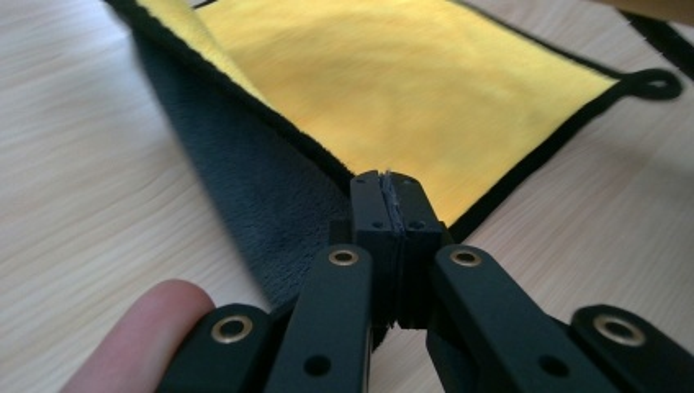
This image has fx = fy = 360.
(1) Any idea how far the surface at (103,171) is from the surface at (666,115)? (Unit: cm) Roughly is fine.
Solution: It's about 37 cm.
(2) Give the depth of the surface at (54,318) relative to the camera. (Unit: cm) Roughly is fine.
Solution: I'd say 15 cm.
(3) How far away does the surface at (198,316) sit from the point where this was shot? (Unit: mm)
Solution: It's roughly 61 mm from the lens.
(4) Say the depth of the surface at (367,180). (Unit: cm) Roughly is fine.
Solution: Estimated at 12 cm.
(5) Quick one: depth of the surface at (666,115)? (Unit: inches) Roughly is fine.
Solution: 10 in or so.
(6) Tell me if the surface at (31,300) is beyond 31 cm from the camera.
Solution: No.
